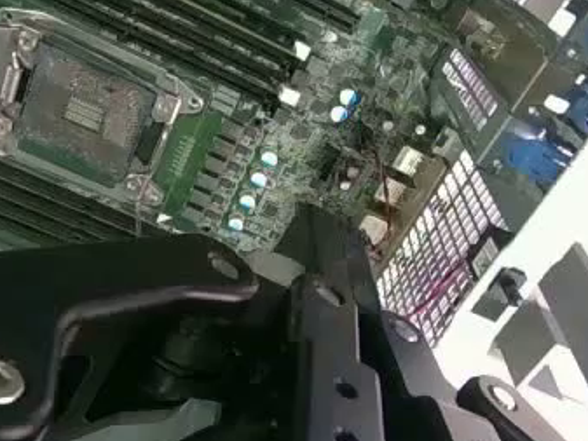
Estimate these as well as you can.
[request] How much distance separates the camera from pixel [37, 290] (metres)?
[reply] 0.088
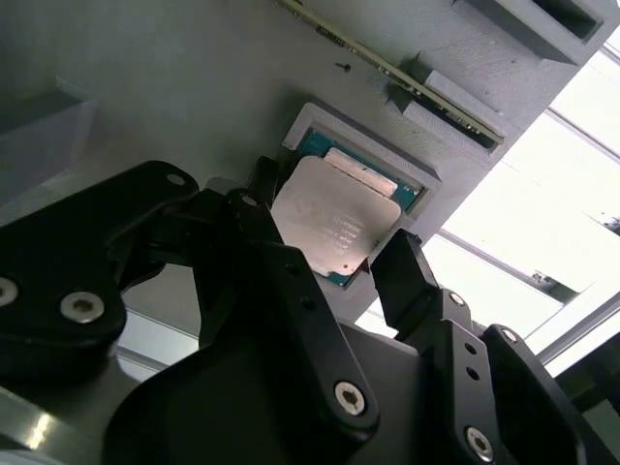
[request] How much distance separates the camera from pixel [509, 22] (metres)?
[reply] 0.110
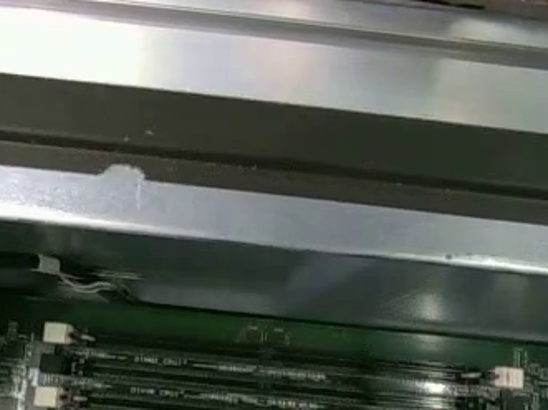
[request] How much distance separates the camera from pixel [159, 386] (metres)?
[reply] 0.218
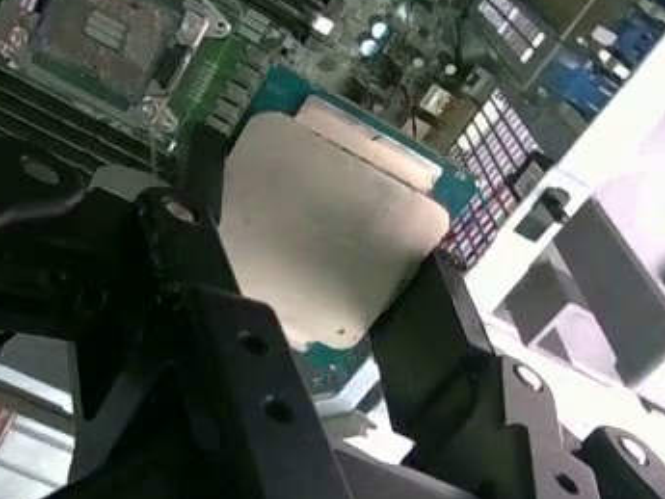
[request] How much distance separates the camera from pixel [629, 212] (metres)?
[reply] 0.439
